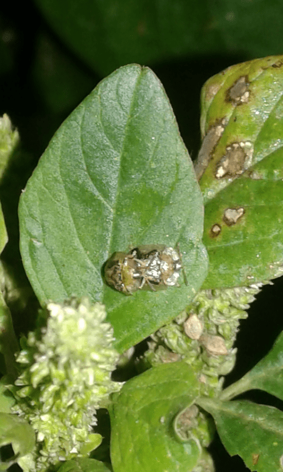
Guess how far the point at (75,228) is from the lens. Roughly 7.5 cm.
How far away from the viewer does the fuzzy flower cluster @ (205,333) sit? 8.1 cm or so.
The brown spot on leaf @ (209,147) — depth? About 8.4 cm from the camera.
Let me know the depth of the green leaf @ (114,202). Somewhere near 7.5 cm.
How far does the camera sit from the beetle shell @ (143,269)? Estimated at 8.0 cm.
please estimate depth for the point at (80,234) 7.6 cm, roughly.
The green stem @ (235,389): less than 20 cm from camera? yes
